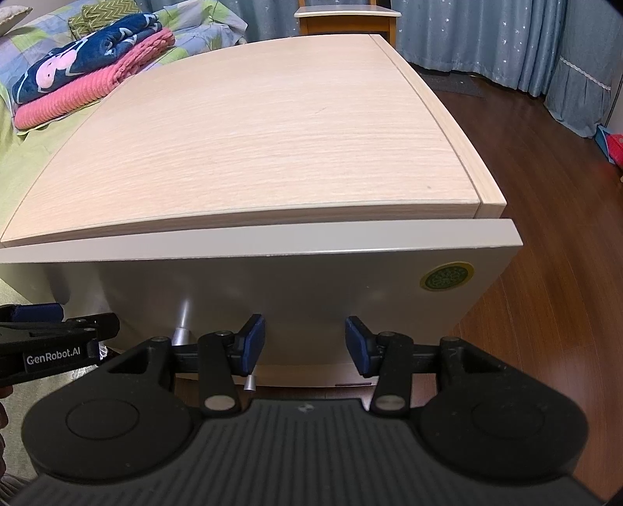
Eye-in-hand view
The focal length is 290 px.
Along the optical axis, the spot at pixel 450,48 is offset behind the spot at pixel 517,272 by 48.1 cm.
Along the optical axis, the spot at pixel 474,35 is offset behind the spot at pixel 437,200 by 81.1 cm.
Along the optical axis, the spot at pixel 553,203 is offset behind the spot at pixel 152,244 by 54.3 cm.
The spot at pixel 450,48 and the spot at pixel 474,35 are 14.8 cm apart.
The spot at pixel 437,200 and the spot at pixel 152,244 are 11.9 cm apart.
